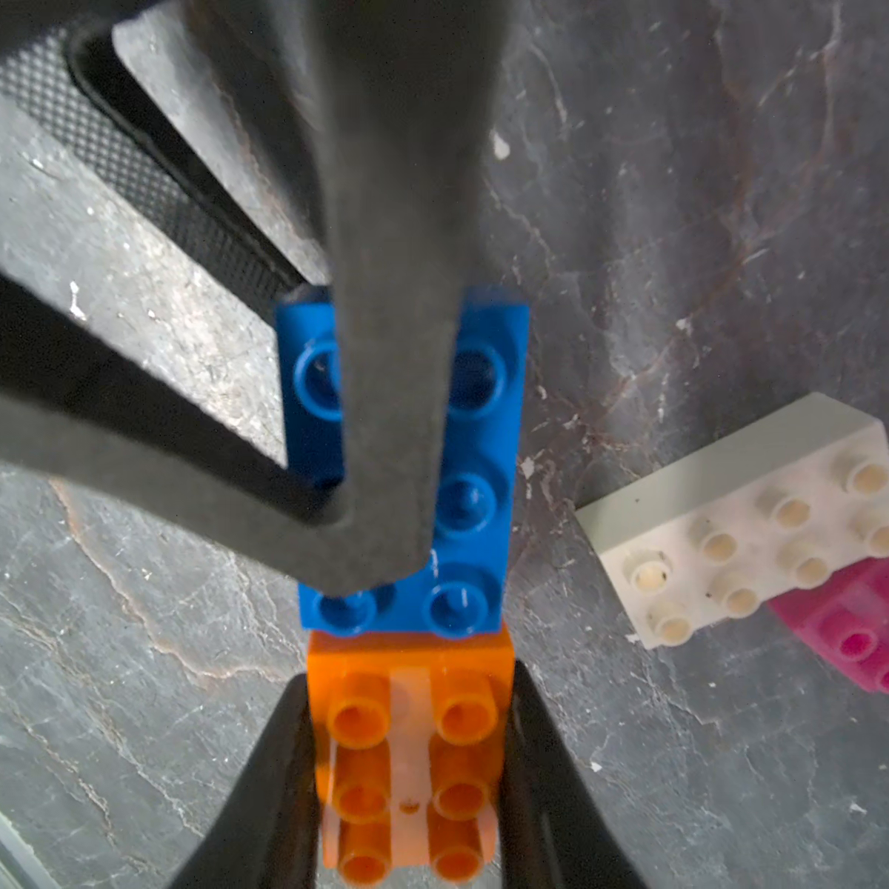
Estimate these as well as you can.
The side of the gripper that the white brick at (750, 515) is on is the right.
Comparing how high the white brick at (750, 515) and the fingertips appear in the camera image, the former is higher.
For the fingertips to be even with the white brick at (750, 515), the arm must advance 3.2 centimetres.
